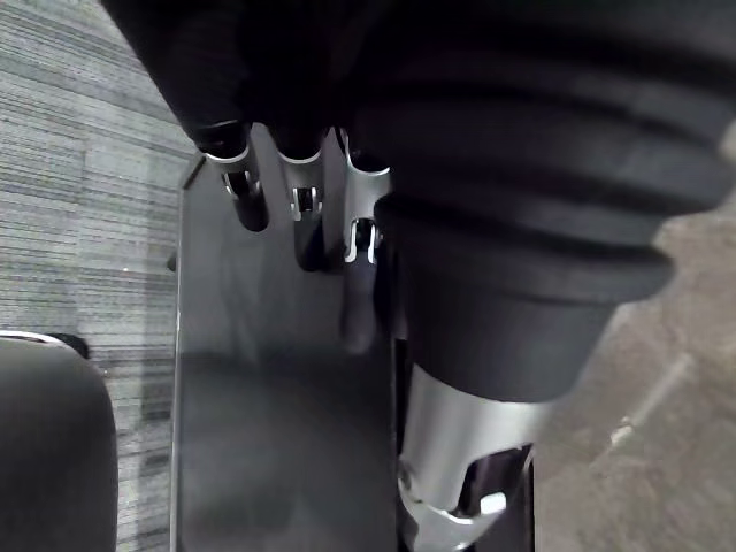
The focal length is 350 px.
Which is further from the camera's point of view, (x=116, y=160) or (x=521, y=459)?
(x=116, y=160)

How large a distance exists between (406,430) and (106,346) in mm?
615

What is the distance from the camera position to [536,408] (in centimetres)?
6.4

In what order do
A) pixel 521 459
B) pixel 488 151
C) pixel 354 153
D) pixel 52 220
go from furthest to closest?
1. pixel 52 220
2. pixel 354 153
3. pixel 521 459
4. pixel 488 151

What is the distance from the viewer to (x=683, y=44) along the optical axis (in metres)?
0.039

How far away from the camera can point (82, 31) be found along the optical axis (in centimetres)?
53.5

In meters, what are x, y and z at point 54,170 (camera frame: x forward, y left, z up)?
(0.506, 0.473, 0.167)

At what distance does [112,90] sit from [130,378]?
1.507 ft

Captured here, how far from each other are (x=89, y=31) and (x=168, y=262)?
1.241 ft

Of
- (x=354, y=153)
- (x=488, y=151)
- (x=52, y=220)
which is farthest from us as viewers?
(x=52, y=220)

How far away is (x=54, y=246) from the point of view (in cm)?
49.9

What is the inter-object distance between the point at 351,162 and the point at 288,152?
24mm

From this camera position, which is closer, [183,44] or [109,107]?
[183,44]

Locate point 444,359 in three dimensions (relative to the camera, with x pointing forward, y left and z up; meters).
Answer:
(0.063, -0.012, -0.014)

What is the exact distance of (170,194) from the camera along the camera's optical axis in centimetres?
59.1

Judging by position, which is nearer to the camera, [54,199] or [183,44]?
[183,44]

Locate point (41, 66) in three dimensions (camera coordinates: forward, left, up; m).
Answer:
(0.505, 0.497, 0.323)

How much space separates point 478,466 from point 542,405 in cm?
1.9

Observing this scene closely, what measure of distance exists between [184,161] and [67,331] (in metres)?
0.322

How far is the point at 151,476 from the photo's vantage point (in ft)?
1.825

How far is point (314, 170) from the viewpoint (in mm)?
136

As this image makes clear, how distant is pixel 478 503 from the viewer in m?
0.079

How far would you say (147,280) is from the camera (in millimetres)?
565
